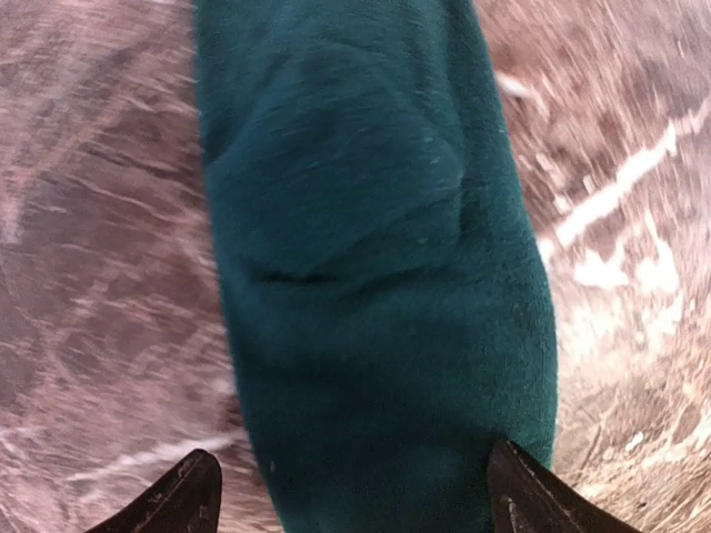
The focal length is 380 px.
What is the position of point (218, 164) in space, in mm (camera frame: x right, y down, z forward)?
(-32, -26, 90)

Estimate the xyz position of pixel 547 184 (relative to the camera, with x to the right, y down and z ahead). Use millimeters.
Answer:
(52, -22, 89)

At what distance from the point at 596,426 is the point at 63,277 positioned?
17.3 cm

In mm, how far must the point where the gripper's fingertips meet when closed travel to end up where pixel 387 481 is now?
14

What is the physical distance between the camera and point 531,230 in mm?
90

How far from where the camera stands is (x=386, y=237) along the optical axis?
0.090 m

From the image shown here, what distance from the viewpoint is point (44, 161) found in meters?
0.092

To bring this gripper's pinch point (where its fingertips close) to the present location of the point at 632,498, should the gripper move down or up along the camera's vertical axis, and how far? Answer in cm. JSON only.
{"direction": "down", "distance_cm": 3.7}

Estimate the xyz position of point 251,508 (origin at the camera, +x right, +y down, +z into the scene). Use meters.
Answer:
(-0.030, 0.076, 0.103)

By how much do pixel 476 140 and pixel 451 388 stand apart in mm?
62

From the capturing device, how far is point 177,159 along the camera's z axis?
0.091 m

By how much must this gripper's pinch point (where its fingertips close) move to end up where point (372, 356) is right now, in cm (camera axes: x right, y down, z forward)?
(0.4, -3.0, 0.1)

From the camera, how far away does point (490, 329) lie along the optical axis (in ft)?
0.295

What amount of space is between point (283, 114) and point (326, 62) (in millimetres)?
17

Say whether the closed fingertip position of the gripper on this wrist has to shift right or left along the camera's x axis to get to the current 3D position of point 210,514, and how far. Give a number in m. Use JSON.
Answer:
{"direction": "left", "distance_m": 0.037}

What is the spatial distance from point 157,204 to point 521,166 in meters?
0.096

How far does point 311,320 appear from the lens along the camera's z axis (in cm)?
9.2

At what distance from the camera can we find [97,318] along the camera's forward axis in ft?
0.319

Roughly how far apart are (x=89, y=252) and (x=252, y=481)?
84 millimetres

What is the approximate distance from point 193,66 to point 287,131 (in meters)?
0.035

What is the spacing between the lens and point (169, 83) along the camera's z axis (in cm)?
8.9

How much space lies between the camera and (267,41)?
8.7cm
